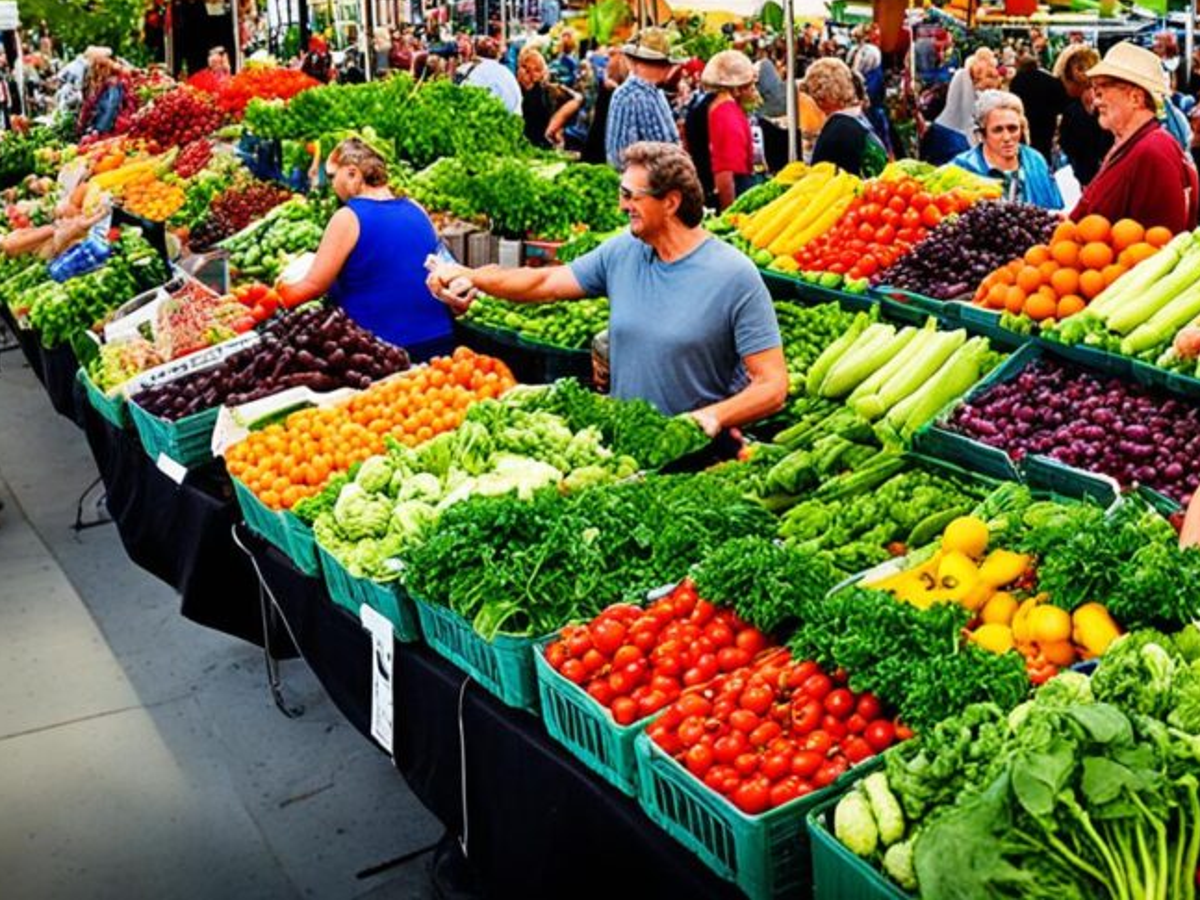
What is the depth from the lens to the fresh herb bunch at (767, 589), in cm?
310.7
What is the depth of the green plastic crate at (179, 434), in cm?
512.9
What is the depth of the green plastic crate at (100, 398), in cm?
588.7
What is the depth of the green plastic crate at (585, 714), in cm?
298.8
